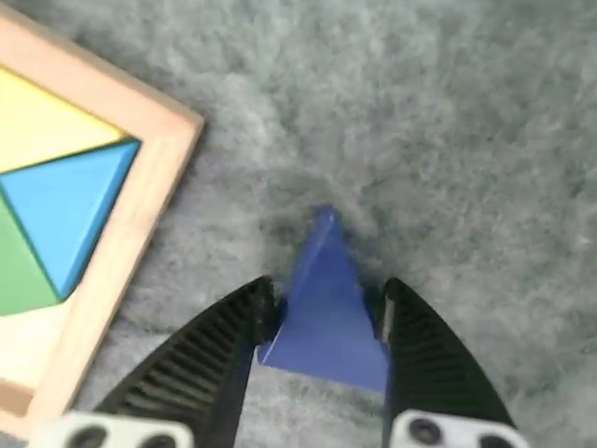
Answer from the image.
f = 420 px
Give me the range from the camera to pixel [25, 277]. Use centimeters. Answer: 11.4cm
When you look at this photo, can you tell me which of the two, pixel [127, 344] or pixel [229, 161], is positioned farther away from the camera that took it? Answer: Pixel [127, 344]
Depth to pixel [162, 259], please. Use centimeters. Answer: 12.2cm
How far into the scene is pixel [203, 301], counting from the camera? Use centimeters. Answer: 12.7cm
Guess how far pixel [160, 319] is from the lens. Use centimeters. Answer: 13.0cm
If I'm looking through this camera, how far away is pixel [213, 157]? Use centimeters. Answer: 10.9cm
Q: distance between pixel [213, 157] and pixel [127, 344]? Use centimeters. Answer: 7.0cm
